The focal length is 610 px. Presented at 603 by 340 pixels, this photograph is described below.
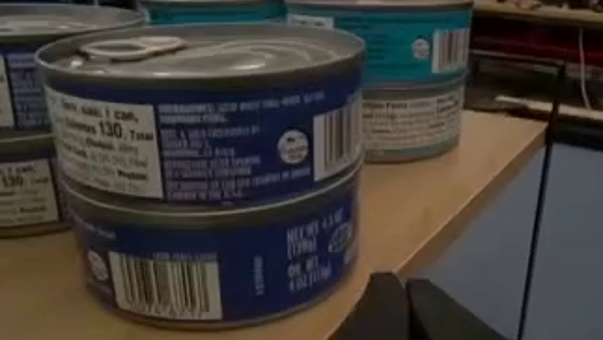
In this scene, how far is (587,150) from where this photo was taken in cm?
70.5

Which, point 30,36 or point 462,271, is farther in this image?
point 462,271

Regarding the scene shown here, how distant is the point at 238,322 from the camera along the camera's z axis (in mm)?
155

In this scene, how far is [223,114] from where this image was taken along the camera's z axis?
13.4 cm

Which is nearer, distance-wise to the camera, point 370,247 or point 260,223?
point 260,223

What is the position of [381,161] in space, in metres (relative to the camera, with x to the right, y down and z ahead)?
(0.036, -0.003, 0.264)

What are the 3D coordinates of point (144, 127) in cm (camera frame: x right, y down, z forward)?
(-3.4, -0.9, 13.7)

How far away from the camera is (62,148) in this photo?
155 millimetres

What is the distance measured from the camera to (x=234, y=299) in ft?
0.499

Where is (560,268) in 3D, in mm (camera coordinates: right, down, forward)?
(205, 77, 456)

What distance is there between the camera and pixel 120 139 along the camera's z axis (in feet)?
0.459

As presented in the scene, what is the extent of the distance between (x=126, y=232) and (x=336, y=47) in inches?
2.84

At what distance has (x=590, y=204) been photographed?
1.846 feet

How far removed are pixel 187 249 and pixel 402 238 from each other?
0.271ft

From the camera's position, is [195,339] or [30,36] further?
[30,36]

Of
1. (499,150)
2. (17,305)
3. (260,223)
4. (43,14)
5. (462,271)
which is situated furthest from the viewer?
(462,271)

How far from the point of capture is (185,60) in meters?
0.161

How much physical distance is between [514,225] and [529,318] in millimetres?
144

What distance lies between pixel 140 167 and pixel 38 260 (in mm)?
76

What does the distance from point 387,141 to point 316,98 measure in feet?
0.399

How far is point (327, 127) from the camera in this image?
0.146 metres

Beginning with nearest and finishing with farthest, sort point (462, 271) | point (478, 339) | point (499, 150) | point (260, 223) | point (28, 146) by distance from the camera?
point (478, 339)
point (260, 223)
point (28, 146)
point (499, 150)
point (462, 271)
